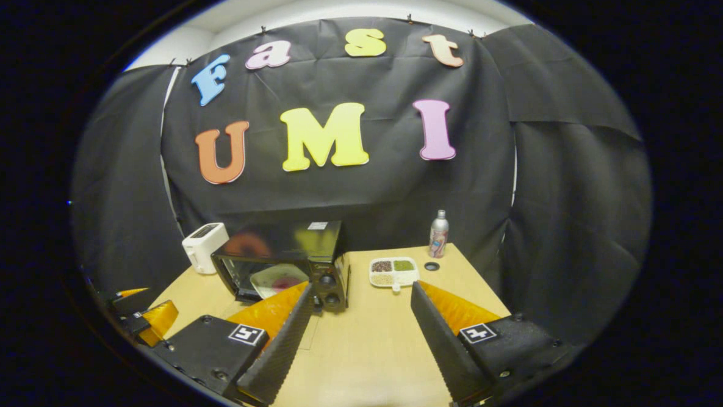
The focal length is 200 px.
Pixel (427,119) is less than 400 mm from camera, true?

no

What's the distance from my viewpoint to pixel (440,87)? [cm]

68.3

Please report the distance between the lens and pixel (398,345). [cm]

30.1

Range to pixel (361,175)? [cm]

77.4

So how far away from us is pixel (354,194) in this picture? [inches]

31.2

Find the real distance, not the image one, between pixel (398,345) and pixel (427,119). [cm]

87.6

